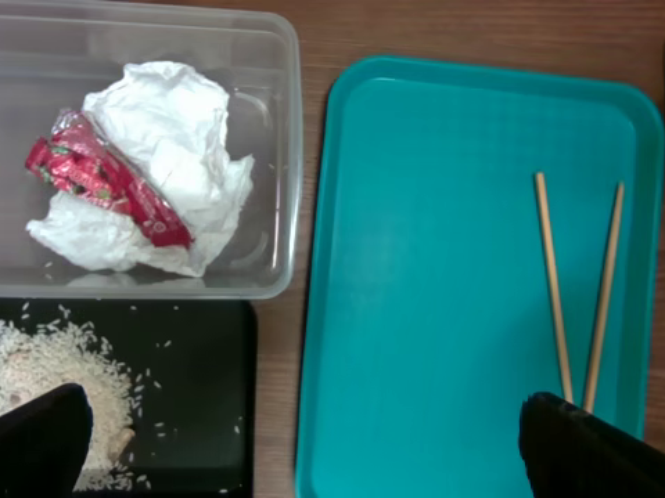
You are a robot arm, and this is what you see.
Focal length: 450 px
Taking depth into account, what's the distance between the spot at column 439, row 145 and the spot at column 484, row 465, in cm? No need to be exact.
29 cm

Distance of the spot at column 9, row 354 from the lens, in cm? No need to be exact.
36 cm

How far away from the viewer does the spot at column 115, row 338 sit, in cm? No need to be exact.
37 cm

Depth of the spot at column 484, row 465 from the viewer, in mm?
405 mm

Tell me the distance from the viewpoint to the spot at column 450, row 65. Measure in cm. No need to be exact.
40 cm

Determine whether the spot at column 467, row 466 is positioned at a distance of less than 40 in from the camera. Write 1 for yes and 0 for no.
1

